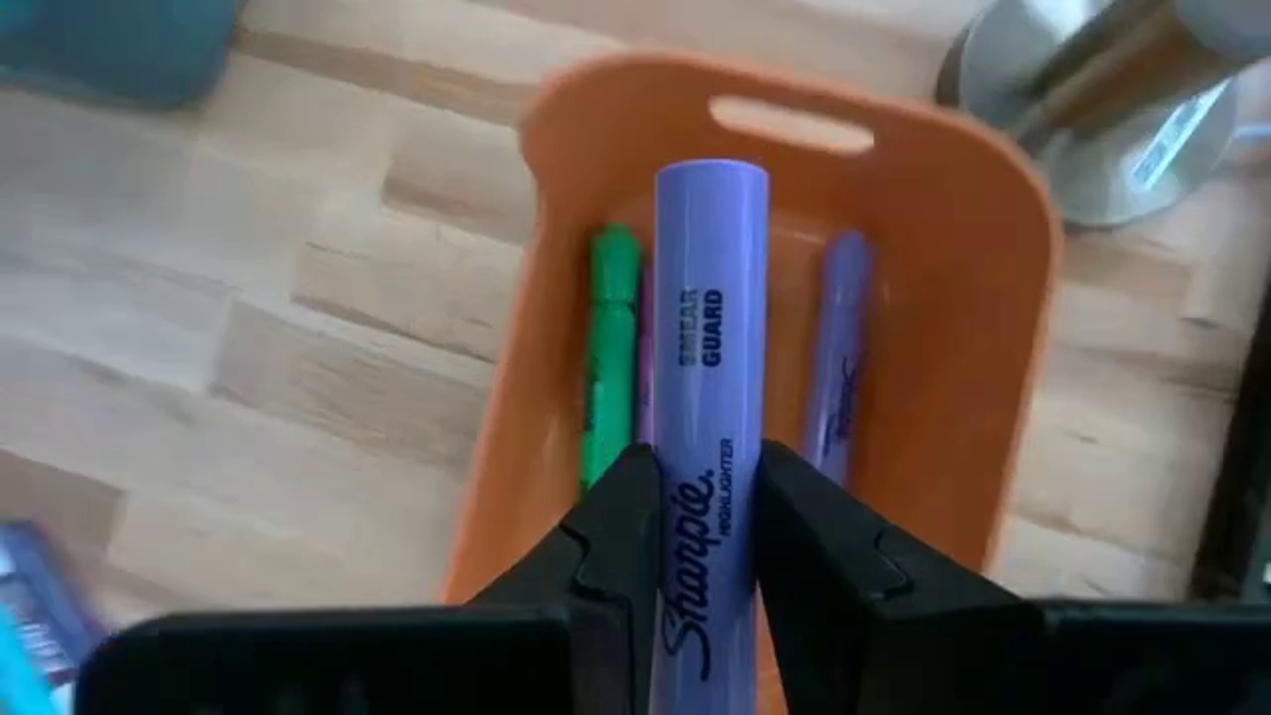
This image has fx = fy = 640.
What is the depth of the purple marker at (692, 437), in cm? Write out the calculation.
Real size ≈ 1.5 cm
Edges: (656, 437), (759, 438)
Size in pixels = √((759 - 656)² + (438 - 437)²) = 103 px
Distance from the camera = focal length · real size / size in pixels = 640 · 1.5 / 103 = 9.3 cm
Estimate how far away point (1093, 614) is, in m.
0.036
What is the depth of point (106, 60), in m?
0.208
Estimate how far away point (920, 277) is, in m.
0.215
